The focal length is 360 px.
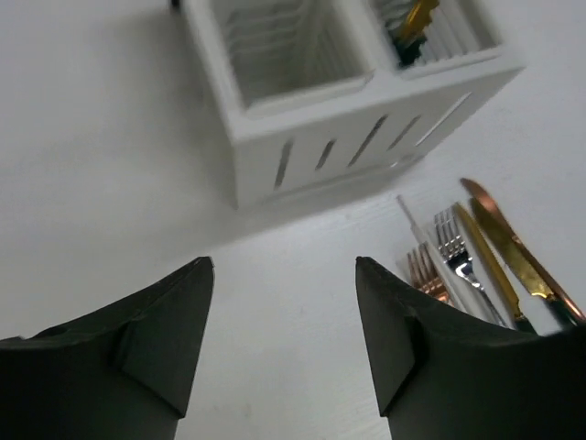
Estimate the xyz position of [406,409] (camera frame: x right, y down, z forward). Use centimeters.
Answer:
(2.6, 4.3, 8.3)

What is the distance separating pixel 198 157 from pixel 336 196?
12.6 centimetres

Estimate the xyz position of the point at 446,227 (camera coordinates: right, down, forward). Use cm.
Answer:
(13.8, 0.2, 32.7)

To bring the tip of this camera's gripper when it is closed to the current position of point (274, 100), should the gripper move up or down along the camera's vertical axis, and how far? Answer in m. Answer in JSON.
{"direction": "up", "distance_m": 0.081}

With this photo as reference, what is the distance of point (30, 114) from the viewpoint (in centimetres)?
30.0

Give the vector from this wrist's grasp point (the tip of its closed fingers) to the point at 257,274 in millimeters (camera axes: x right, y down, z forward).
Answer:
(-25, 24, 147)

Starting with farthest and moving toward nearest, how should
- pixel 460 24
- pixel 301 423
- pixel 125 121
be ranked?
pixel 125 121 > pixel 301 423 > pixel 460 24

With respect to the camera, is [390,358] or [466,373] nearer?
[466,373]

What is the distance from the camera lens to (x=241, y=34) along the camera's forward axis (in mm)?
233

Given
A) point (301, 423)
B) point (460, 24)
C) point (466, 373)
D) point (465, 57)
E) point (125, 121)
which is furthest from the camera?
point (125, 121)

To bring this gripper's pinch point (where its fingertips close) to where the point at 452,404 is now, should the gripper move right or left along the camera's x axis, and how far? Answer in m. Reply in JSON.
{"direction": "right", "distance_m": 0.034}

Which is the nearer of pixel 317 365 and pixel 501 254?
pixel 317 365

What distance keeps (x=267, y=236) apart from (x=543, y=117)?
12.37 inches

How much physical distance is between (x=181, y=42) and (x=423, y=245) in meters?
0.29

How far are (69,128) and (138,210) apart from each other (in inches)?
3.71

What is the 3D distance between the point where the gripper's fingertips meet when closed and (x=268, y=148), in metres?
0.08

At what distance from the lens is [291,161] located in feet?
0.76

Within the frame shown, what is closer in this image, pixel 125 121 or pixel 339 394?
pixel 339 394

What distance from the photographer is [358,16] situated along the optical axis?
207mm

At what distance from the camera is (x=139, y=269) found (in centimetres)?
28.5

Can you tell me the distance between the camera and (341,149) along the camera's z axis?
245 millimetres

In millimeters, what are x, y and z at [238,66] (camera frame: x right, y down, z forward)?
(-42, -117, 264)

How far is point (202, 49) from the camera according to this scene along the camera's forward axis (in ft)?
0.63

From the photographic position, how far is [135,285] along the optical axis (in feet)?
0.92

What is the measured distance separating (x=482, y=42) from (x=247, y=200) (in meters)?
0.19

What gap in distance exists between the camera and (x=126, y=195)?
0.970 ft

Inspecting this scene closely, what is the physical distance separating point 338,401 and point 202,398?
106mm
